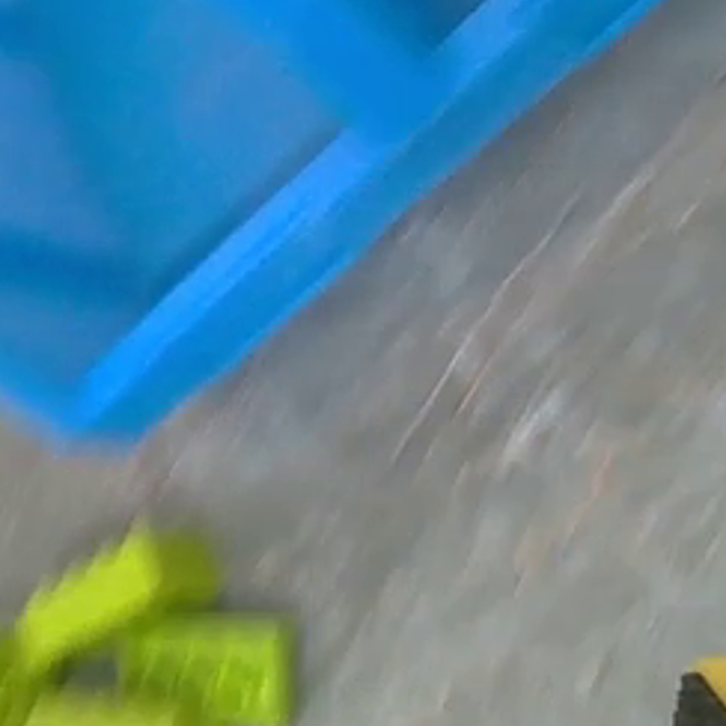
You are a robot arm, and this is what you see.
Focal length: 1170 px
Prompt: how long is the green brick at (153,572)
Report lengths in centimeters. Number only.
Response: 7

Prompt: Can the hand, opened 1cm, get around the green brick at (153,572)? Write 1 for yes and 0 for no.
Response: 0

